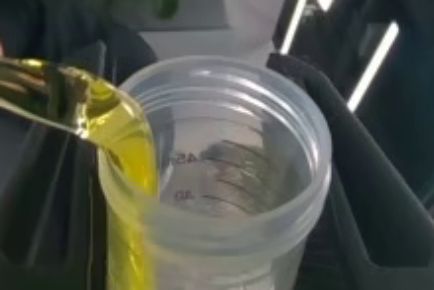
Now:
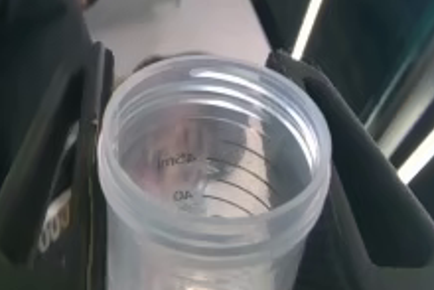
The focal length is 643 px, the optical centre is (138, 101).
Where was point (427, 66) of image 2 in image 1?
out of view
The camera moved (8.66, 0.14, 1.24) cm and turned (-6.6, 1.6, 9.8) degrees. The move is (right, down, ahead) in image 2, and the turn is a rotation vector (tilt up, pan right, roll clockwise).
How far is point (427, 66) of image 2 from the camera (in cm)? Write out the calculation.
In image 1: out of view, so can't triangulate
Depth by eye ≈ 389.0 cm
